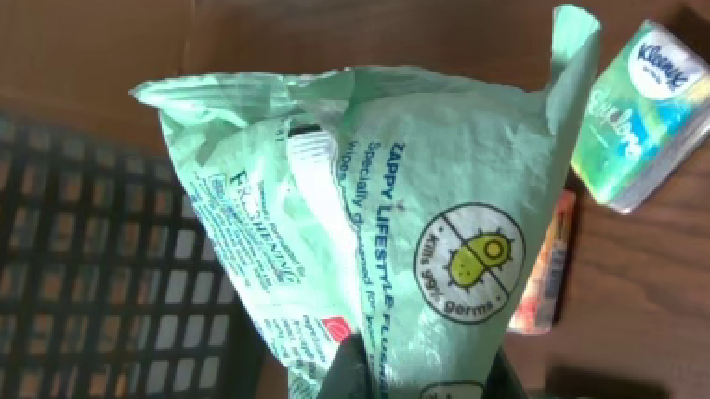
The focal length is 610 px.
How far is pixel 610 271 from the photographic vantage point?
287 mm

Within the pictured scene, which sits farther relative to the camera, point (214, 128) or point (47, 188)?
point (47, 188)

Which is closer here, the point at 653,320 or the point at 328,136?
the point at 328,136

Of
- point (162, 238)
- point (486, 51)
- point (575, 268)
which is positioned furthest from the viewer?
point (162, 238)

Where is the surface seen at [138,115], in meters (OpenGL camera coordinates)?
(-0.308, 0.121, -0.880)

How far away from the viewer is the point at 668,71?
24.3cm

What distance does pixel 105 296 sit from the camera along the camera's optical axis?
18.16 inches

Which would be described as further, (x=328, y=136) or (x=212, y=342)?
(x=212, y=342)

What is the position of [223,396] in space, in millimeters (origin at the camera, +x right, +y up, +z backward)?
(-112, -170, -544)

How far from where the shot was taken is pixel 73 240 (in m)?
0.441

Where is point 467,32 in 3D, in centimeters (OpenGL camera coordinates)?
(7.6, 11.3, -39.7)

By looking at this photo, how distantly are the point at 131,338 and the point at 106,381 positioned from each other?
34 mm

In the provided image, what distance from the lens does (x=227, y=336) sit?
1.756 ft

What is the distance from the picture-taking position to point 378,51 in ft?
1.588

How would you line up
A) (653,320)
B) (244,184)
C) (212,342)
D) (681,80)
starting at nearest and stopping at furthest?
(244,184), (681,80), (653,320), (212,342)

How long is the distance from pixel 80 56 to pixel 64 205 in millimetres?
478

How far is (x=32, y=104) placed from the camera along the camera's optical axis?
2.653 feet

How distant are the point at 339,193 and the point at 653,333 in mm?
236

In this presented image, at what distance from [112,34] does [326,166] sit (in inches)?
34.16

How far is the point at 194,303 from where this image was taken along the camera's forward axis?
0.510 m

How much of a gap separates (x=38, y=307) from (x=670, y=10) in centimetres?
43.4

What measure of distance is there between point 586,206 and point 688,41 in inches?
3.67

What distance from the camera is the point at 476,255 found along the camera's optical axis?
2.87 inches
